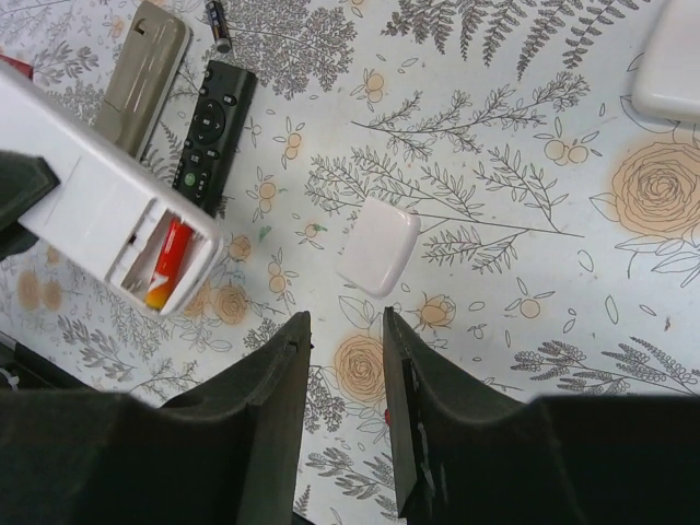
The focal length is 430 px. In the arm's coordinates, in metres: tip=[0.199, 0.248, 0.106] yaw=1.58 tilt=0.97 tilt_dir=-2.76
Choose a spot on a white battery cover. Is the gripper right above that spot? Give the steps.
White battery cover: pixel (378, 246)
Going straight down, the gripper lands at: (429, 304)
Gap right in the picture ~ -0.027 m
Gap up in the picture ~ 0.031 m
Picture right, in the arm's axes = (cos(yaw), sin(yaw)) = (cos(1.58), sin(1.58)) = (-0.009, 1.000)
Picture up, in the arm's axes = (-sin(yaw), cos(yaw)) = (-1.000, -0.009)
Move = gap right * picture right + gap up * picture up = -0.027 * (-0.009, 1.000) + 0.031 * (-1.000, -0.009) = (-0.031, -0.027) m
New position = tip + move = (0.199, 0.248) + (-0.031, -0.027) = (0.168, 0.221) m
Distance to move = sqrt((-0.031)**2 + (-0.027)**2) = 0.041 m
Lined up (within 0.02 m)? 0.041 >= 0.02, so no
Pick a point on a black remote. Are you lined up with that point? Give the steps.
Black remote: pixel (214, 123)
Going straight down, the gripper lands at: (429, 304)
Gap right in the picture ~ -0.138 m
Gap up in the picture ~ 0.113 m
Picture right, in the arm's axes = (cos(yaw), sin(yaw)) = (cos(1.58), sin(1.58)) = (-0.009, 1.000)
Picture up, in the arm's axes = (-sin(yaw), cos(yaw)) = (-1.000, -0.009)
Move = gap right * picture right + gap up * picture up = -0.138 * (-0.009, 1.000) + 0.113 * (-1.000, -0.009) = (-0.112, -0.139) m
New position = tip + move = (0.199, 0.248) + (-0.112, -0.139) = (0.087, 0.109) m
Distance to move = sqrt((-0.112)**2 + (-0.139)**2) = 0.179 m
Lined up (within 0.02 m)? 0.179 >= 0.02, so no
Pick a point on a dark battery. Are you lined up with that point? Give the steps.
Dark battery: pixel (219, 22)
Going straight down, the gripper lands at: (429, 304)
Gap right in the picture ~ -0.141 m
Gap up in the picture ~ 0.184 m
Picture right, in the arm's axes = (cos(yaw), sin(yaw)) = (cos(1.58), sin(1.58)) = (-0.009, 1.000)
Picture up, in the arm's axes = (-sin(yaw), cos(yaw)) = (-1.000, -0.009)
Move = gap right * picture right + gap up * picture up = -0.141 * (-0.009, 1.000) + 0.184 * (-1.000, -0.009) = (-0.183, -0.143) m
New position = tip + move = (0.199, 0.248) + (-0.183, -0.143) = (0.016, 0.105) m
Distance to move = sqrt((-0.183)**2 + (-0.143)**2) = 0.232 m
Lined up (within 0.02 m)? 0.232 >= 0.02, so no
